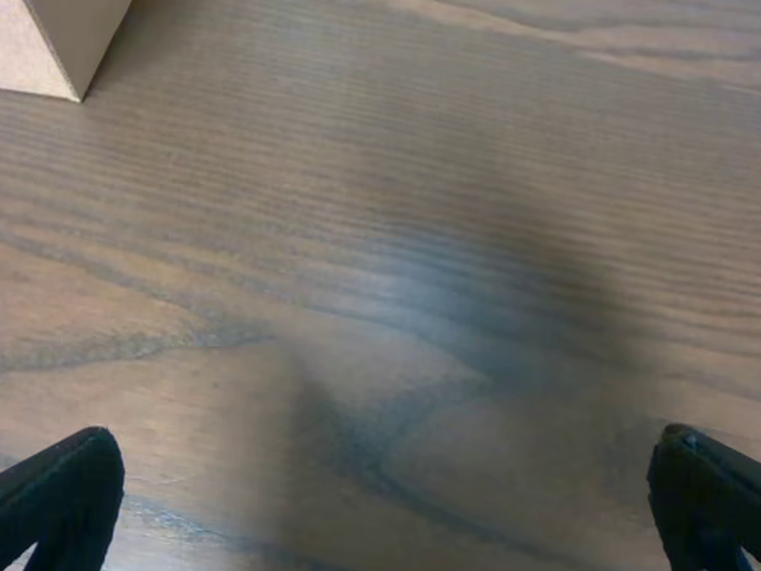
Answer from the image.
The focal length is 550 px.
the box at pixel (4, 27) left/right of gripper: left
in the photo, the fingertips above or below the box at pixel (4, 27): below
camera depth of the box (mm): 200
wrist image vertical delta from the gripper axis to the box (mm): up 69
